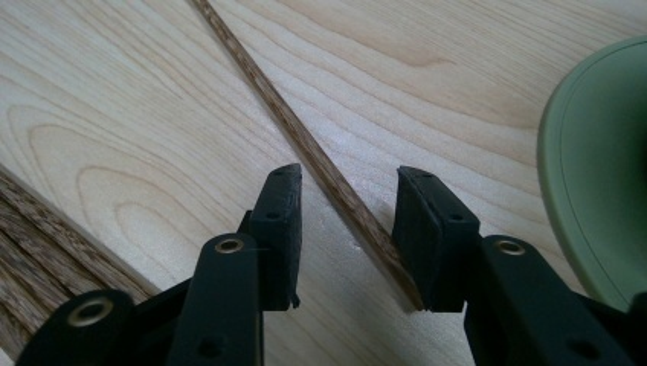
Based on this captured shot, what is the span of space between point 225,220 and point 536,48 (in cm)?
15.1

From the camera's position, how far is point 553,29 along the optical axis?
0.152 meters

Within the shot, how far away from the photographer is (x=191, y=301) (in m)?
0.054

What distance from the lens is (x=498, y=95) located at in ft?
0.442

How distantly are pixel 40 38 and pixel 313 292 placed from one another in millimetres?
160

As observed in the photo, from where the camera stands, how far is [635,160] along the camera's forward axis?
4.61 inches

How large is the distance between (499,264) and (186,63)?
13.6 cm

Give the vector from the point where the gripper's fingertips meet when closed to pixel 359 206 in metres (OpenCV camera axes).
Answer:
(0.004, 0.002, 0.001)

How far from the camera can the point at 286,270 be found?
0.240 ft

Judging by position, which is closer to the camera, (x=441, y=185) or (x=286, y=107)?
(x=441, y=185)

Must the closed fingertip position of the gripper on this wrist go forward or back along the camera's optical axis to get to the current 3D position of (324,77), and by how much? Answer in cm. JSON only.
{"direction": "forward", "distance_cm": 2.5}

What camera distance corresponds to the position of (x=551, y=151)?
11.9 centimetres

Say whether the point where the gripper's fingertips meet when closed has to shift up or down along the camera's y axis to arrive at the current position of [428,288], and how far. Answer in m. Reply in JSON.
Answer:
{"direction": "down", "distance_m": 0.017}

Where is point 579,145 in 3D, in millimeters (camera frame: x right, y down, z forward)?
(93, -14, 120)

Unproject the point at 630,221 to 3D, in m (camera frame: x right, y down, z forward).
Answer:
(0.101, 0.013, 0.108)

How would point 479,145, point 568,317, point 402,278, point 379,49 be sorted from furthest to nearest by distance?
1. point 379,49
2. point 479,145
3. point 402,278
4. point 568,317

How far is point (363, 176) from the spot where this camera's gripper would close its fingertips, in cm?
1.2

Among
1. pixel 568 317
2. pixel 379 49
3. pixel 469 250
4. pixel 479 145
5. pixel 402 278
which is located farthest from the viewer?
pixel 379 49

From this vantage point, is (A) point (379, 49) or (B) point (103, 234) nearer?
(B) point (103, 234)

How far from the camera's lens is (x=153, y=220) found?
0.110 metres

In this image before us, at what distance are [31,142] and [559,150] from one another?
0.194 metres

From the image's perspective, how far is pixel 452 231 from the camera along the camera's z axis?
0.068m

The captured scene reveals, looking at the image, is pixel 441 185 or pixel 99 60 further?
pixel 99 60

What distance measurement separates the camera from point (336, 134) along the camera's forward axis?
12.5 cm

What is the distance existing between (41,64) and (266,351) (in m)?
0.148

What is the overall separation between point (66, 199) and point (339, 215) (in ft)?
0.308

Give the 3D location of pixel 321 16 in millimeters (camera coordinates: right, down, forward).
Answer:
(-1, -77, 153)
